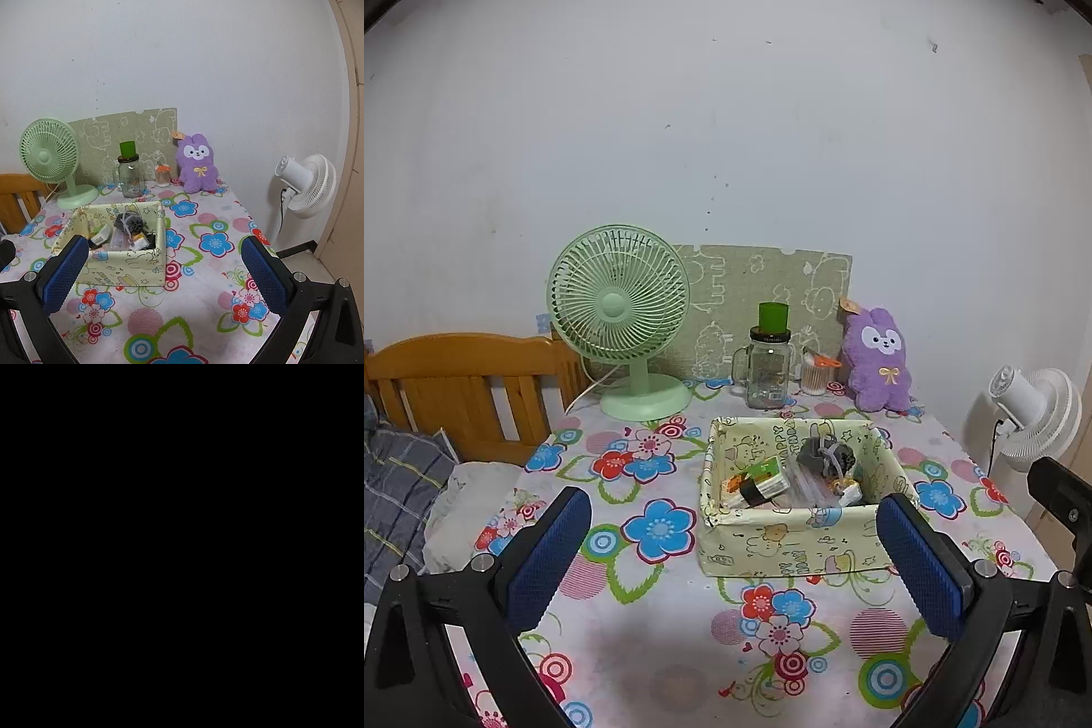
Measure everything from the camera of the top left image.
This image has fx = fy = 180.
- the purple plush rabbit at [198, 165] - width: 12.2 centimetres
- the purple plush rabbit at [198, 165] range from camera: 61.1 centimetres
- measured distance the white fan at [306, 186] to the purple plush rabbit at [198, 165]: 47.0 centimetres
